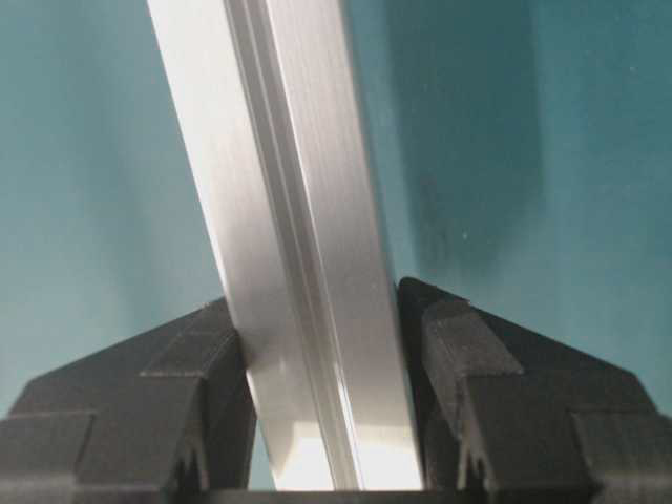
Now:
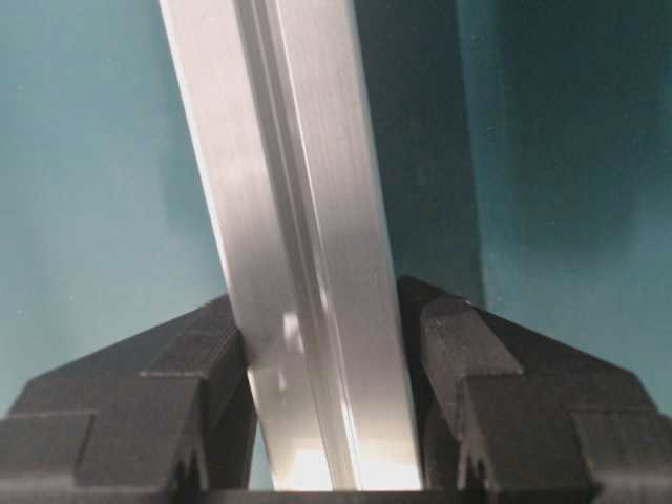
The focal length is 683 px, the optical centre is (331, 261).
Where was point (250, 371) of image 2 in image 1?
moved
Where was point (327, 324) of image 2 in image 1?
moved
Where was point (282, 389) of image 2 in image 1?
moved
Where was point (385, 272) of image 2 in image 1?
moved
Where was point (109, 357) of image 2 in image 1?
on the gripper
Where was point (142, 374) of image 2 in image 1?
on the gripper
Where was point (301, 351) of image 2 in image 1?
moved
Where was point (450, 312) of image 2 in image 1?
on the gripper
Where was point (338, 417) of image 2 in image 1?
moved
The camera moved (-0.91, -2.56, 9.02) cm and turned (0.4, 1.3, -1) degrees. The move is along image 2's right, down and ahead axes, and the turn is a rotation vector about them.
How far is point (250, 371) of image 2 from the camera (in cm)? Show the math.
In image 1: it moved, so can't triangulate
Estimated depth ~ 12.9 cm
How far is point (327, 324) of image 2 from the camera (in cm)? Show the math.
In image 1: it moved, so can't triangulate
Estimated depth ~ 12.8 cm
